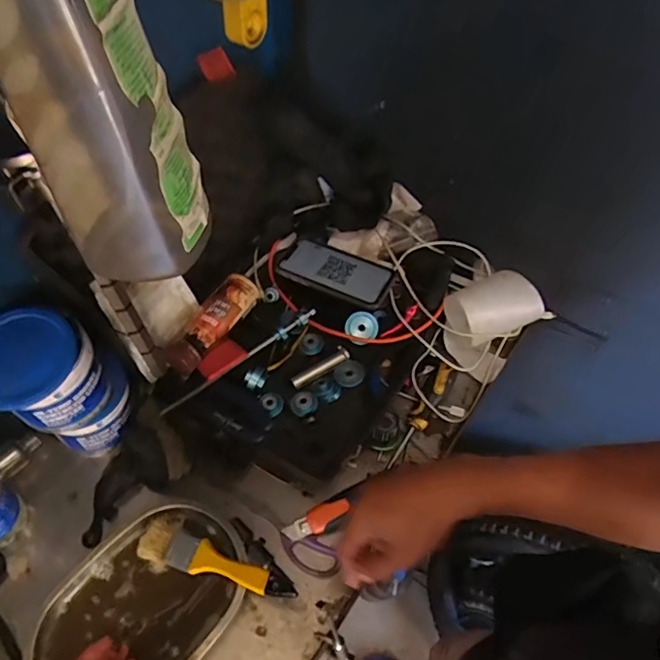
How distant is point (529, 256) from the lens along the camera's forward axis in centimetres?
68.2

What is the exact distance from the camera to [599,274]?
0.657m

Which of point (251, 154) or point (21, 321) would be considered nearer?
point (21, 321)

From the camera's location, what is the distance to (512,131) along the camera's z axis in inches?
23.14

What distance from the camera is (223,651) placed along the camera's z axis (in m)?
0.520

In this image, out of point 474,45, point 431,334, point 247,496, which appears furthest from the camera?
point 431,334

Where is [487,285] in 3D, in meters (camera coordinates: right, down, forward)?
(0.207, -0.058, 0.689)

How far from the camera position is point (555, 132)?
561mm

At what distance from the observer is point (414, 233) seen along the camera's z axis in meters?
0.723

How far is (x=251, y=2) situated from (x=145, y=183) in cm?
45.9

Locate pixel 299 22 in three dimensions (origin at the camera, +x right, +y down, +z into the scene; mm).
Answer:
(-38, -387, 652)

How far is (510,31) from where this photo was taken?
403 millimetres

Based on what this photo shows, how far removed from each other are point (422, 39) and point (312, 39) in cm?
21.4

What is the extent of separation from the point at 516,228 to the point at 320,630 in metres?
0.509

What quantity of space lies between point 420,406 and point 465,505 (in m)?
0.216

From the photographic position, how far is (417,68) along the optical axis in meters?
0.577

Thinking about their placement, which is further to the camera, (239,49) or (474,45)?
(239,49)

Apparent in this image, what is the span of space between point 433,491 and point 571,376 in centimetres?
47.4

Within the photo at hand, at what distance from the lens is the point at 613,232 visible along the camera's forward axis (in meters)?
0.604

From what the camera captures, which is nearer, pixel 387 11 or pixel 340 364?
pixel 387 11

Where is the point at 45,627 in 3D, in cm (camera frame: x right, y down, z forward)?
(-28.1, 29.4, 50.9)

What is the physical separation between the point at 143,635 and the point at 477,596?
721 mm

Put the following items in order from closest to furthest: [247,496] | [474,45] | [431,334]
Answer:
[474,45] → [247,496] → [431,334]
